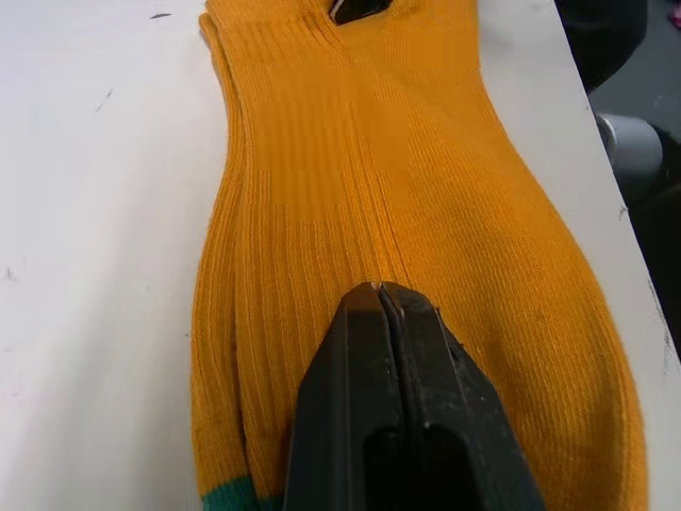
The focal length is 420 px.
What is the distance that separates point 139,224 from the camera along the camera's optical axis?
0.119 meters

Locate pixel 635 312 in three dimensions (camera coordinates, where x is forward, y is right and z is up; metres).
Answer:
(0.108, 0.076, -0.015)

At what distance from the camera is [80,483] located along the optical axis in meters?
0.086

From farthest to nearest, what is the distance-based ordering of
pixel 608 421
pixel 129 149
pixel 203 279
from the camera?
pixel 129 149, pixel 203 279, pixel 608 421

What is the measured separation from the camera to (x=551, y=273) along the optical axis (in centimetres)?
9.4

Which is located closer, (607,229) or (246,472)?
(246,472)

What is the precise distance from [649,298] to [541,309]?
0.156 feet

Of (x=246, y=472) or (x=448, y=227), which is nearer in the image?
(x=246, y=472)

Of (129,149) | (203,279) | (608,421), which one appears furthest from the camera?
(129,149)

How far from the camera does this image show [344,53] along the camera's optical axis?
0.140m

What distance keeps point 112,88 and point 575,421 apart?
0.562ft

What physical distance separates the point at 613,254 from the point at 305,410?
10.4 cm

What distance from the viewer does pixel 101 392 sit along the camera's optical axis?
0.096 m

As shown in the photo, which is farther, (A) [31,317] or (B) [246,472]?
(A) [31,317]

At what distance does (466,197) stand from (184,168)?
0.282ft

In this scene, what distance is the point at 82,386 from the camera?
9.6cm

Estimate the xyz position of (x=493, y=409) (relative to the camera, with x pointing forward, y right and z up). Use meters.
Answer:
(0.061, 0.022, -0.022)

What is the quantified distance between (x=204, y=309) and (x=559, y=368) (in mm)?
75

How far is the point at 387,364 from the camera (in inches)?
2.55

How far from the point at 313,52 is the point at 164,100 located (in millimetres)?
56

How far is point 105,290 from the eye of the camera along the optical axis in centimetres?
10.9

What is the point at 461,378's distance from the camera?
0.063 meters

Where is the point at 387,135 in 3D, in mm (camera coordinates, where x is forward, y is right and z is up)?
(121, 13, 34)
